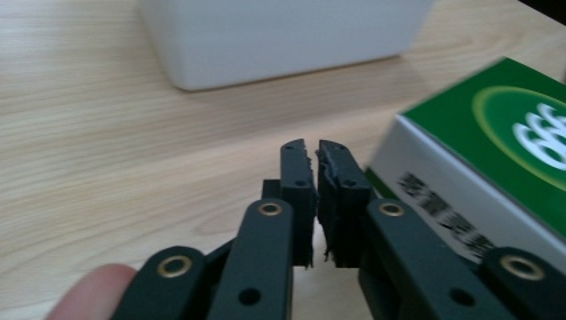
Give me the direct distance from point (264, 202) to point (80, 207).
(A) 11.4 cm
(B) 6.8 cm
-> (A) 11.4 cm
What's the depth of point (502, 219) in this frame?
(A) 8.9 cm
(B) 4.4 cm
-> (A) 8.9 cm
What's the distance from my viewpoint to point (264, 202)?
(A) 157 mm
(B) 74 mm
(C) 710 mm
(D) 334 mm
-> (B) 74 mm
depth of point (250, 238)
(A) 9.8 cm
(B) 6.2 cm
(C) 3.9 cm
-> (B) 6.2 cm
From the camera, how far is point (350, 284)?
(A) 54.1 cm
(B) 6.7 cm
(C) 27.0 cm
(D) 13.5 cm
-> (D) 13.5 cm
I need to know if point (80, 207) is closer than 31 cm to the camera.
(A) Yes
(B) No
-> (A) Yes
